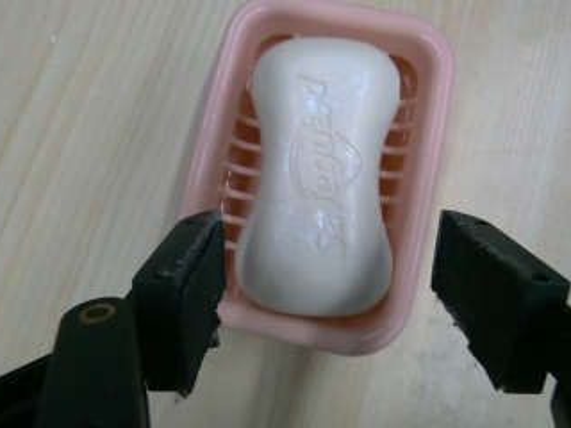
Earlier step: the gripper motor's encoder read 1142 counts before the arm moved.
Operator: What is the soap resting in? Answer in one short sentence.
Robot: The soap is resting in a pink dish.
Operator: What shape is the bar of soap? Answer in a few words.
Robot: Rounded, with a narrow waist
Operator: From where this photo was taken, how far away is the pink ribbed soap dish at (430, 179)? Give it in inches. Number only.
Robot: 5.2
Operator: what's the gap in depth from pixel (529, 407) to pixel (99, 77)
Give it in inches. Number only.
Robot: 1.1
Operator: In terms of distance to the camera, which is greater: pixel (129, 193) or pixel (181, 386)?
Robot: pixel (129, 193)
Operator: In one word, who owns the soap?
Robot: Unknown
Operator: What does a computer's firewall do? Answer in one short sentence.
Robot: It filters network traffic to block unwanted connections.
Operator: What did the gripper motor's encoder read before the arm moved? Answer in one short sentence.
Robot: The encoder read 1142 counts.
